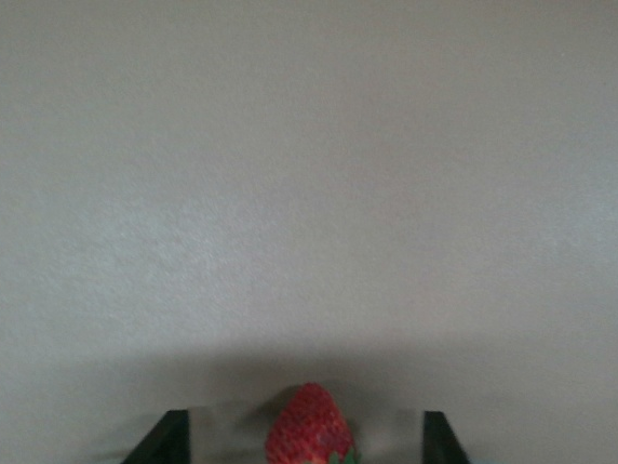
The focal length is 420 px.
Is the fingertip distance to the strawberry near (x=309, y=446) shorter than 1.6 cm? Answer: no
